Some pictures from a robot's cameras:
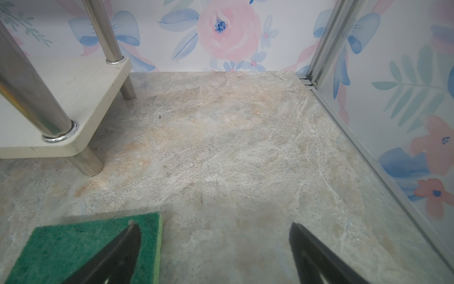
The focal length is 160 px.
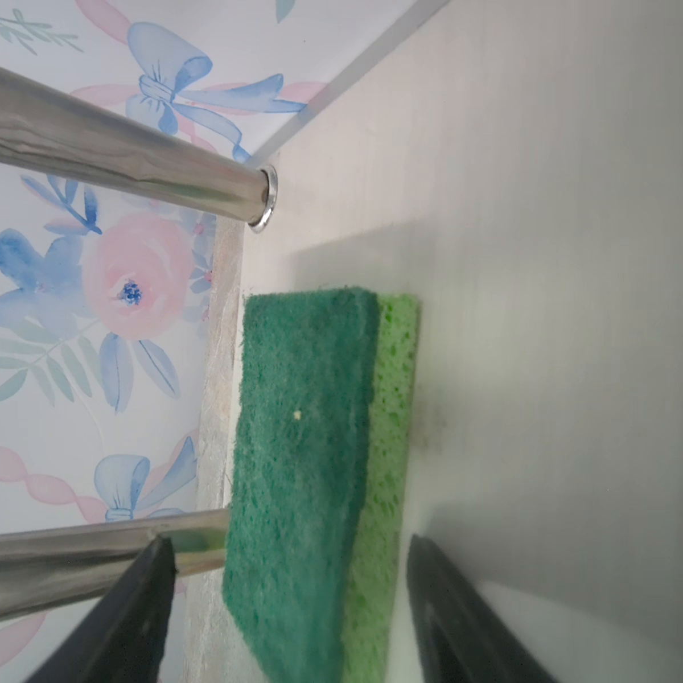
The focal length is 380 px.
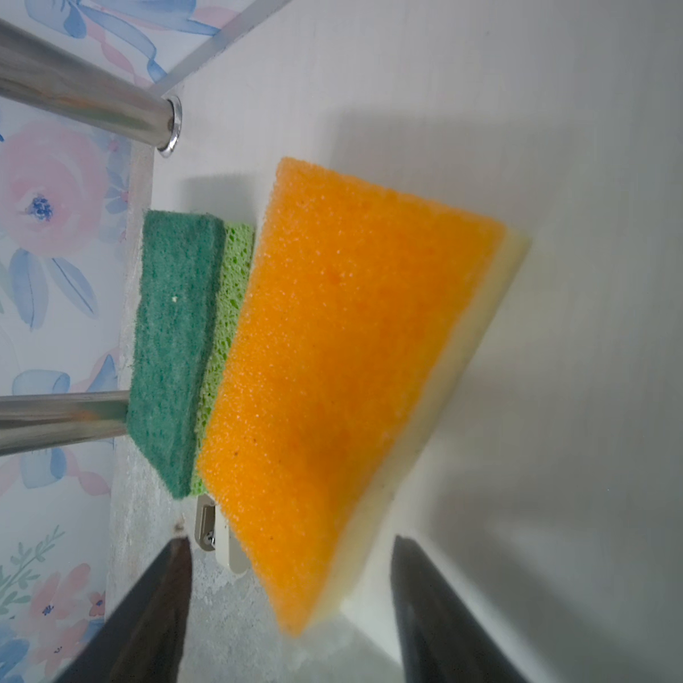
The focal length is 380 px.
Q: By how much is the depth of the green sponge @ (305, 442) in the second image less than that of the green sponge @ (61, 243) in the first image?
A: 0.032 metres
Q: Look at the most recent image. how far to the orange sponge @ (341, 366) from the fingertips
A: about 0.047 metres
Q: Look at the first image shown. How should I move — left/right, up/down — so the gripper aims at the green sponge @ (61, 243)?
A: left 0.138 metres / down 0.054 metres
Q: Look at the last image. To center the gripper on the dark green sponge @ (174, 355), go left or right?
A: left
